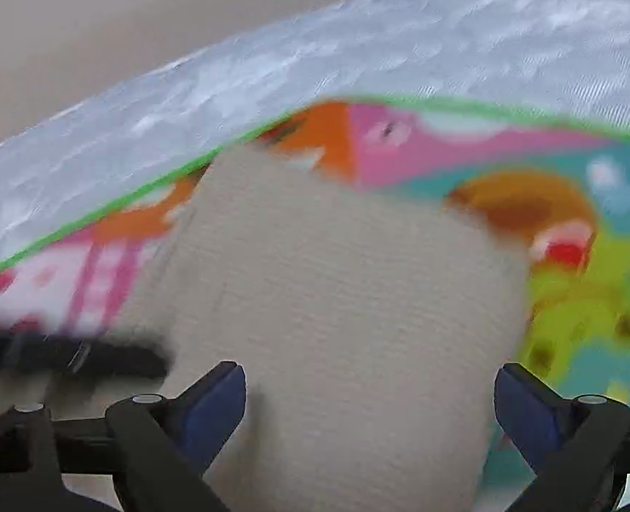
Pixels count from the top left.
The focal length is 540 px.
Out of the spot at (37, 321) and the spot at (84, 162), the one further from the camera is the spot at (84, 162).
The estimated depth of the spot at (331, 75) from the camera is 18.2 inches.
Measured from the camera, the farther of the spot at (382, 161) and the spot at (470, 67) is the spot at (470, 67).
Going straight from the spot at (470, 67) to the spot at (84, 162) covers 14.1 inches.
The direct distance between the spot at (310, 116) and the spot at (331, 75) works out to 3.2 inches.
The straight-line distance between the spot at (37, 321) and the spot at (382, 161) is 9.8 inches.
